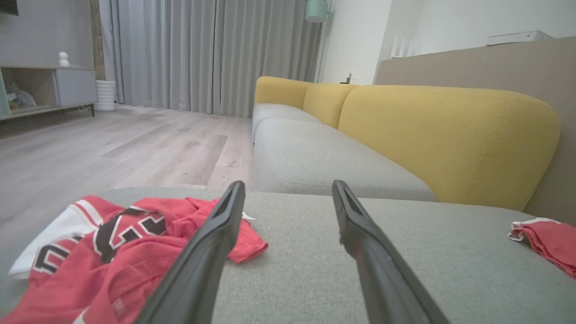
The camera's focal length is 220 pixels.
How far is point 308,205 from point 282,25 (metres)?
3.59 meters

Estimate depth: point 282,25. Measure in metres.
3.22 meters

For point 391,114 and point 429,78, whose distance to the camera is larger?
point 429,78

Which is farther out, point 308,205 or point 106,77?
point 106,77

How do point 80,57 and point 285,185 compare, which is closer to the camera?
point 285,185

